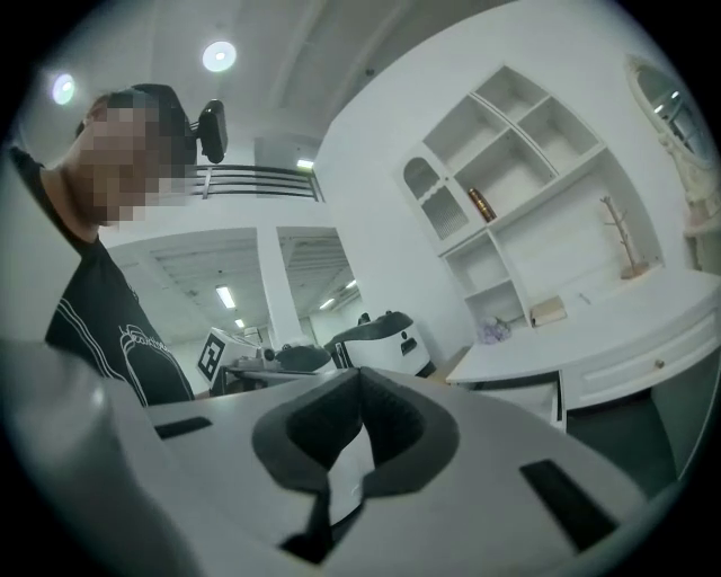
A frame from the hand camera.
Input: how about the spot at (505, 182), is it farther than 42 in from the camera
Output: no
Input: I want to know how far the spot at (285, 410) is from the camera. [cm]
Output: The camera sees the spot at (285, 410) at a depth of 5.6 cm.
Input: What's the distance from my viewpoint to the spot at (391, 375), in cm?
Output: The spot at (391, 375) is at a depth of 8.6 cm.
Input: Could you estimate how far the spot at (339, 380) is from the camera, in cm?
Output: Seen from the camera, the spot at (339, 380) lies at a depth of 8.5 cm.
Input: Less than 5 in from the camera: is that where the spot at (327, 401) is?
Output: yes
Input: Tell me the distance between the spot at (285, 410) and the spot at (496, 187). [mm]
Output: The real-world distance between the spot at (285, 410) and the spot at (496, 187) is approximately 1026 mm.
